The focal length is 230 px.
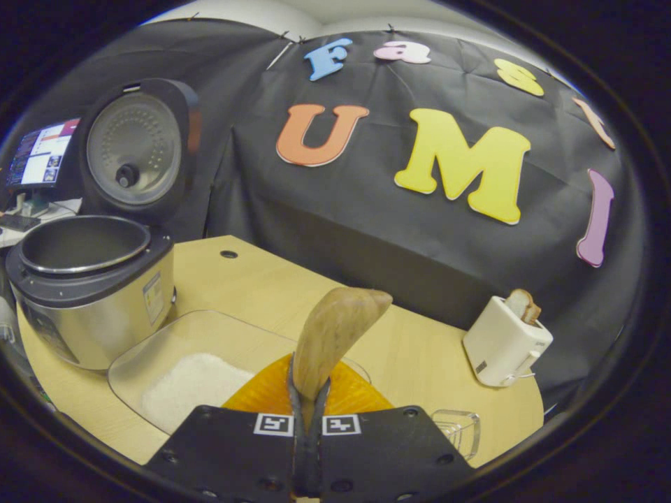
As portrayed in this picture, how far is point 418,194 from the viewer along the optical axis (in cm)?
57.4

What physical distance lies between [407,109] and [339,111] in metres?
0.238

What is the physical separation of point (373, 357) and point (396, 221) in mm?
400

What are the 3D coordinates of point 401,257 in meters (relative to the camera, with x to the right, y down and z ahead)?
(0.180, 0.015, 0.610)

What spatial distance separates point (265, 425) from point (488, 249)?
1.980 feet

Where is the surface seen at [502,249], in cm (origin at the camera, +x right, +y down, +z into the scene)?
(42.4, -2.0, 46.9)

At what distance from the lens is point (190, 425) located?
4.4cm

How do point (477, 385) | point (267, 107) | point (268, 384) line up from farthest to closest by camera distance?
point (267, 107) > point (477, 385) > point (268, 384)

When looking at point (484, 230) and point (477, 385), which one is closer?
point (477, 385)

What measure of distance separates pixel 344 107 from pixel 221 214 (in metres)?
0.743

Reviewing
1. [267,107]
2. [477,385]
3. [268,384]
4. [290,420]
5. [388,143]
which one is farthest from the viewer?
[267,107]

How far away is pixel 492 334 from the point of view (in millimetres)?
379

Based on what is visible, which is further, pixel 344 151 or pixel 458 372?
pixel 344 151

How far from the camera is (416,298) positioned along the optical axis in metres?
0.609

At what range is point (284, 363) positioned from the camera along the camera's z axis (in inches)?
4.45

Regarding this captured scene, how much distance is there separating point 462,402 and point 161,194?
0.618 meters

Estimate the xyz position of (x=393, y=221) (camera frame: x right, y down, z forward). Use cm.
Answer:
(15.8, -9.6, 61.1)

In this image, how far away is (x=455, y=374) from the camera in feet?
1.149

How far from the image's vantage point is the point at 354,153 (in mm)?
654

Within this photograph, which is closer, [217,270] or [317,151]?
[217,270]

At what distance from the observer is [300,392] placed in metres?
0.088

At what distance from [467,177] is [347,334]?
0.591m

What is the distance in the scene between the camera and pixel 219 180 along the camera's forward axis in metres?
0.923
